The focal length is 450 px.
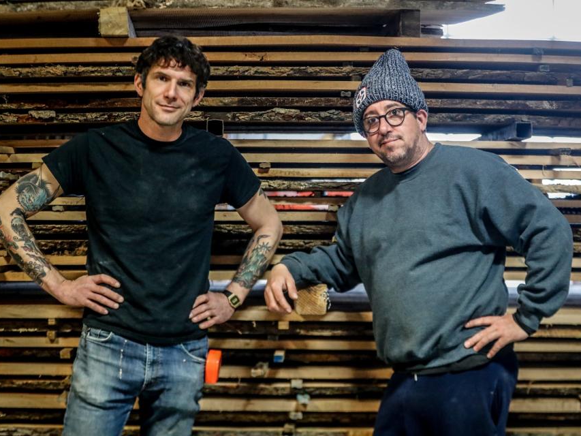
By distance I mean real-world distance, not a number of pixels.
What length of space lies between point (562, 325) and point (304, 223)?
6.34 feet

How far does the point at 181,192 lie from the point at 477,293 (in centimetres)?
146

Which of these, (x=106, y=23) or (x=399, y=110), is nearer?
(x=399, y=110)

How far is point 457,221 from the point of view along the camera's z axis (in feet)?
6.61

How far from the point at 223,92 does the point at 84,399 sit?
2006 mm

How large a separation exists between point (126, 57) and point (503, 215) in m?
2.52

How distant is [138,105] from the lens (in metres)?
3.02

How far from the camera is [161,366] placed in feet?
7.02

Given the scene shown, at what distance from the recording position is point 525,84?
3.08 m

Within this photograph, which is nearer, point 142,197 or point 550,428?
point 142,197

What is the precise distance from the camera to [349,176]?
9.93 feet

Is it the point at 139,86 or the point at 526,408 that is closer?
the point at 139,86

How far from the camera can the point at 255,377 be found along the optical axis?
3105 millimetres

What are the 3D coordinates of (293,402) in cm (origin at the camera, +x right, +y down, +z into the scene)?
(2, 130, 318)

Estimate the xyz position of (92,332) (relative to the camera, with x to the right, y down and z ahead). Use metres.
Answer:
(-0.94, 0.54, 2.15)

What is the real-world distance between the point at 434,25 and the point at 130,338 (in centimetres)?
300

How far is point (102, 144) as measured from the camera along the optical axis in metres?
2.20

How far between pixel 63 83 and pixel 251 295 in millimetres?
1918

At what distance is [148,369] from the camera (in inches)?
83.6

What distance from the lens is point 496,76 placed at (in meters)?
3.04

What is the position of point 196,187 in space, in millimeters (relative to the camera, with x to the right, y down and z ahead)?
(-463, -149, 2219)
